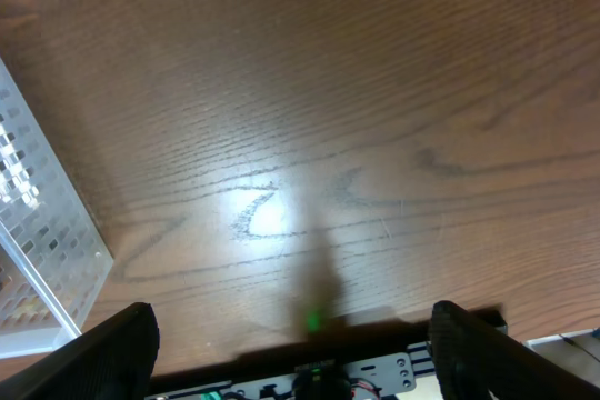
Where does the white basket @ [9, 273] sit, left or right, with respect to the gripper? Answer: left
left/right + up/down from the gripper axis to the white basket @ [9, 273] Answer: 27.3 cm left and 14.2 cm down
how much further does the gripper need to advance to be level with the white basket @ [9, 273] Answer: 21.4 cm
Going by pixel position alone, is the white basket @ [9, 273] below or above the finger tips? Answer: above
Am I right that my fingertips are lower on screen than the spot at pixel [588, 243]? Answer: yes
